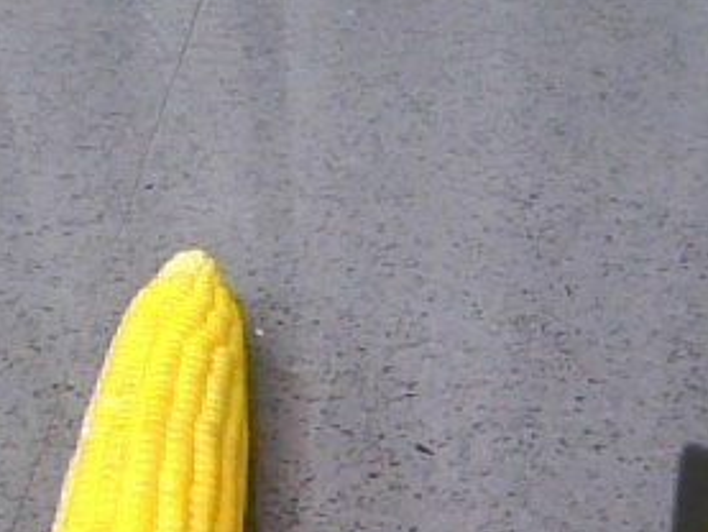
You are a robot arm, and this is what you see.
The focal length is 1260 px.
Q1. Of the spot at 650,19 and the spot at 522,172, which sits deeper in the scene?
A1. the spot at 650,19

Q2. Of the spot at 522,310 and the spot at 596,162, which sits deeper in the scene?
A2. the spot at 596,162

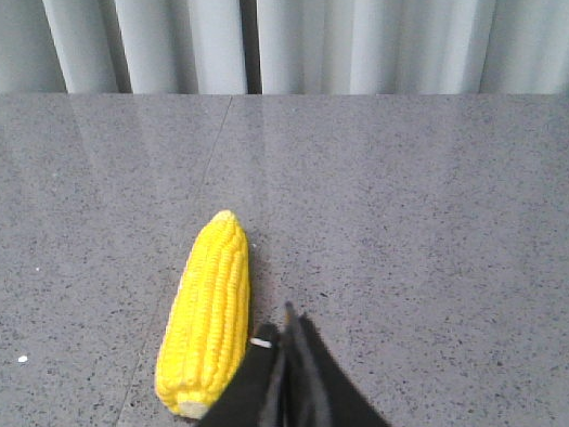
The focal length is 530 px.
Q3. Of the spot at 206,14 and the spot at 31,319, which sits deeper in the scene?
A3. the spot at 206,14

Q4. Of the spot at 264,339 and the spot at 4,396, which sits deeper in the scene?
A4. the spot at 4,396

